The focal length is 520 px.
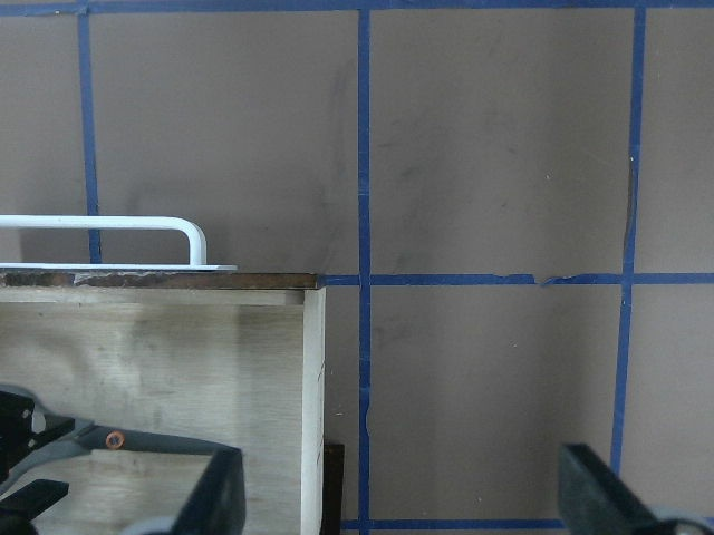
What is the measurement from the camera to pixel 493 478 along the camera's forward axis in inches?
19.42

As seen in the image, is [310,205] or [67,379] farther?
[310,205]

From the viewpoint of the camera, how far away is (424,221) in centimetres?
46.5

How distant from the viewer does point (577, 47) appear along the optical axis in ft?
1.47

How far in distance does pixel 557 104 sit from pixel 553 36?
0.189 ft

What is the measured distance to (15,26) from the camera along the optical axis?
446 millimetres

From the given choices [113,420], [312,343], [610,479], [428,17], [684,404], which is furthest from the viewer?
[684,404]

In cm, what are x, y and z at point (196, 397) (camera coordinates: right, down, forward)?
(-11.8, 9.4, 36.4)

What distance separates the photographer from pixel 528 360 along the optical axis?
1.575 ft

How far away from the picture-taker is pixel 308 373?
320 mm

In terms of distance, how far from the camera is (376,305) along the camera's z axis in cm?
47.4

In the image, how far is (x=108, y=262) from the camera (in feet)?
1.55

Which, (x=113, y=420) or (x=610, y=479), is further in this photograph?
(x=113, y=420)

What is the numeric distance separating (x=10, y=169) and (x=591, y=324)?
547 millimetres

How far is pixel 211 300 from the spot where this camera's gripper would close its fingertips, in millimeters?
204

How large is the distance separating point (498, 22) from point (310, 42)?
16.3 centimetres

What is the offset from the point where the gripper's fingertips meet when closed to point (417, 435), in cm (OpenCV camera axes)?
(4.1, 10.2, 32.9)

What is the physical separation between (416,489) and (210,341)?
0.26m

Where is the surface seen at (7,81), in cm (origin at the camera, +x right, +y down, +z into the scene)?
(-31.5, -16.1, 45.2)

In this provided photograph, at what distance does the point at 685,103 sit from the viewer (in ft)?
1.48

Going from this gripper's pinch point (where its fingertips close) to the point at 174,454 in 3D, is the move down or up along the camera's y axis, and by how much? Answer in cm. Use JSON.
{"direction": "down", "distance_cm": 7.5}

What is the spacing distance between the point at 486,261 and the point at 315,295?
0.21 m

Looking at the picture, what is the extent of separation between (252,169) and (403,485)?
0.33 metres

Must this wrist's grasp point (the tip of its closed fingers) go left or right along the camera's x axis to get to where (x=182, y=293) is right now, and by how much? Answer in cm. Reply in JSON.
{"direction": "left", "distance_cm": 12.2}

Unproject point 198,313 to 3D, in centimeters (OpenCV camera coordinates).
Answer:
(-11.7, 3.5, 36.5)

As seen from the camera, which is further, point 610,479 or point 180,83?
point 180,83

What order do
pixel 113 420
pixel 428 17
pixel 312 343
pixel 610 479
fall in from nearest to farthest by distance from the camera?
pixel 610 479 < pixel 312 343 < pixel 113 420 < pixel 428 17
